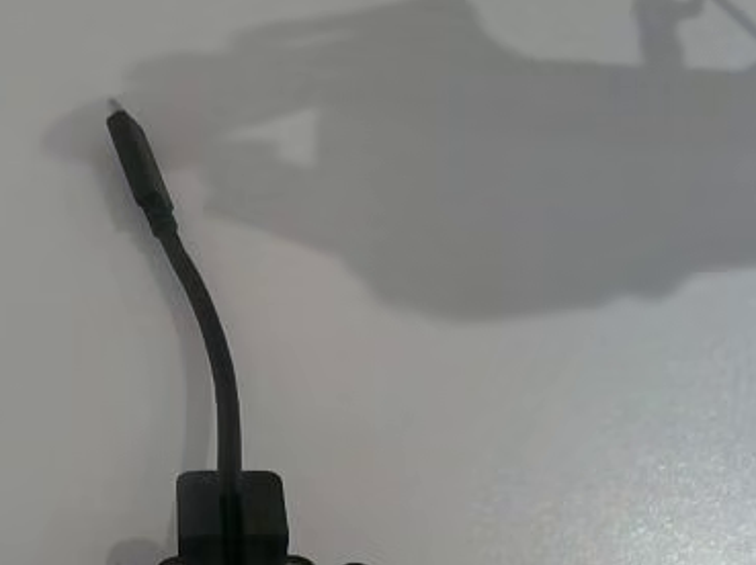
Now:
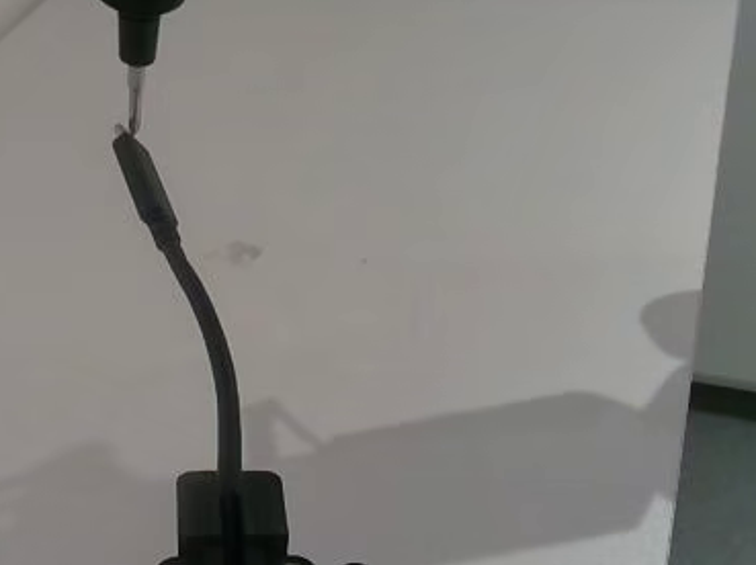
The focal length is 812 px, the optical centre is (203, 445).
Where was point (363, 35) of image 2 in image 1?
out of view
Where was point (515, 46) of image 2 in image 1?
out of view
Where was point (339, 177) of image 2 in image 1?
out of view
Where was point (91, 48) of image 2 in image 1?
out of view
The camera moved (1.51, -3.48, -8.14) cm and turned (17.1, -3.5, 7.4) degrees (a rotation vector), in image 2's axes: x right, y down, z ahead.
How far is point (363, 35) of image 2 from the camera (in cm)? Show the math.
Match in image 1: out of view, so can't triangulate
Depth by eye ≈ 53.3 cm
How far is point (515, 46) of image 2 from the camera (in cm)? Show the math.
Match in image 1: out of view, so can't triangulate
Depth by eye ≈ 49.1 cm
